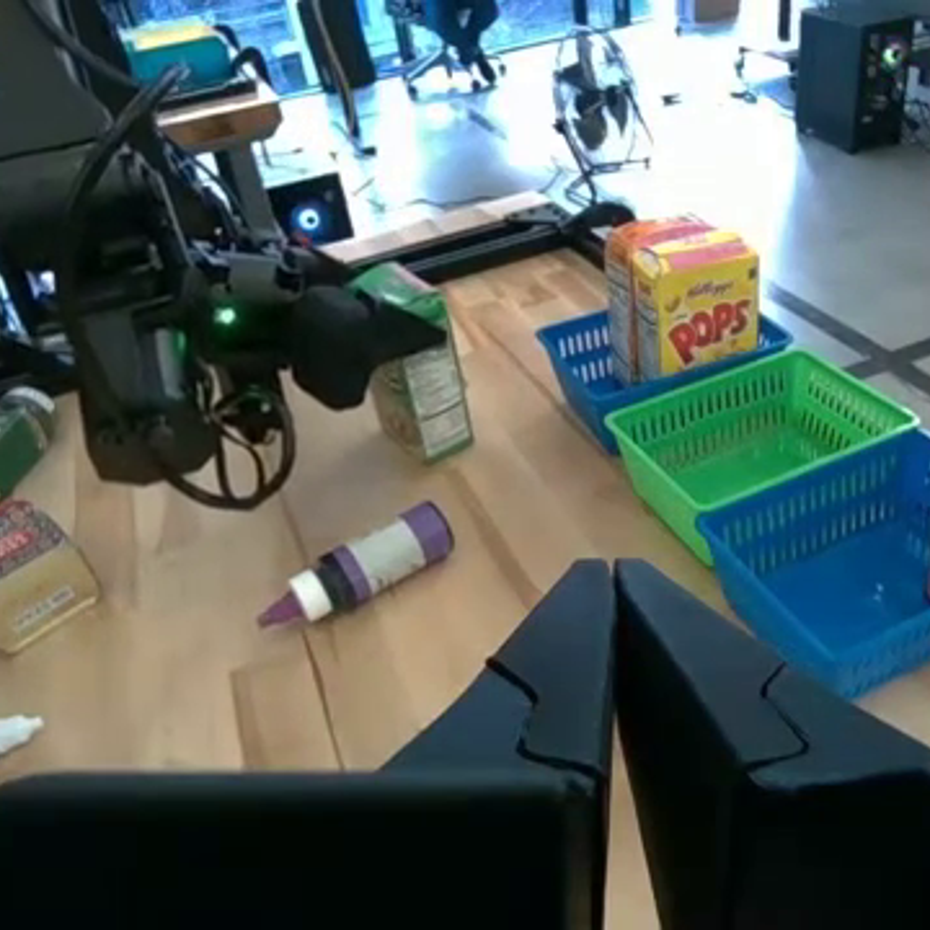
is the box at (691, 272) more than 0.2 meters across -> No.
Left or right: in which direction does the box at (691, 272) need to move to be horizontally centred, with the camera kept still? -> Left.
